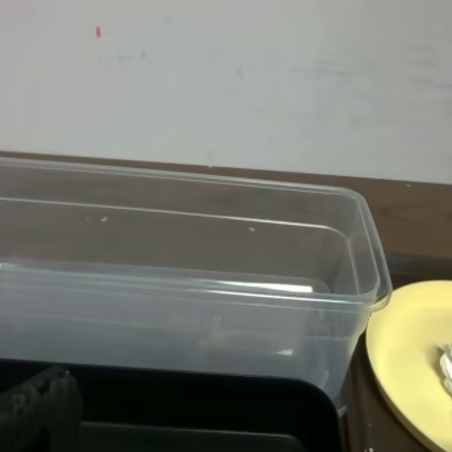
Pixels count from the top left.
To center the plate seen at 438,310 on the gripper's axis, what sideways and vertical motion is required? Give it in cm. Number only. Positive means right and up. [14.4, -14.3]
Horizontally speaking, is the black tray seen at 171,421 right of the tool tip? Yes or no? No.
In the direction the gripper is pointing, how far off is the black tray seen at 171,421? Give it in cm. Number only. 11.2
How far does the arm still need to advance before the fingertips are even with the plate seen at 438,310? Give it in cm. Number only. 22.8
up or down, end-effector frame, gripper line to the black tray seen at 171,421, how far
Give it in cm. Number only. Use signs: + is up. -14.2
